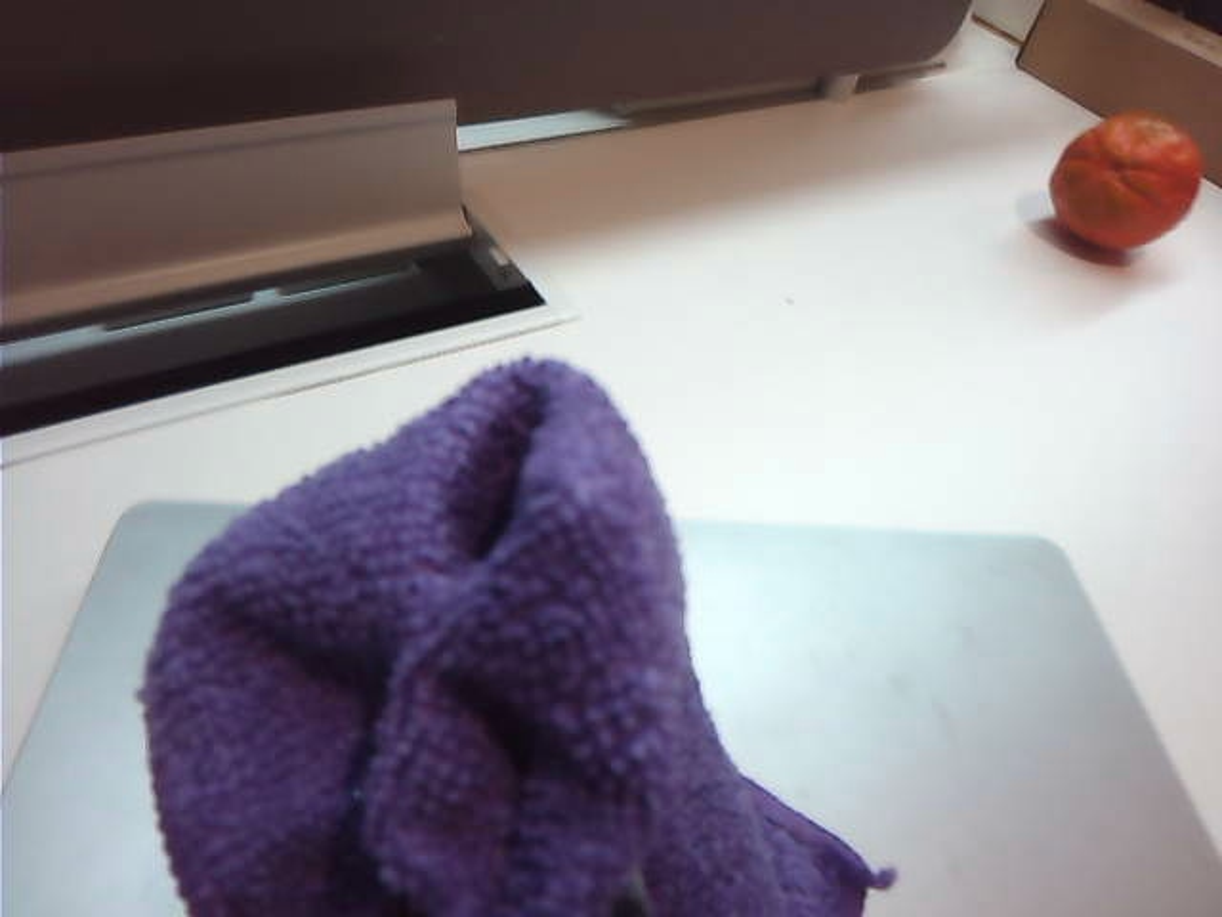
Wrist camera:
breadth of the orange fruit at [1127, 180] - 7 cm
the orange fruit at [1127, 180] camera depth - 48 cm
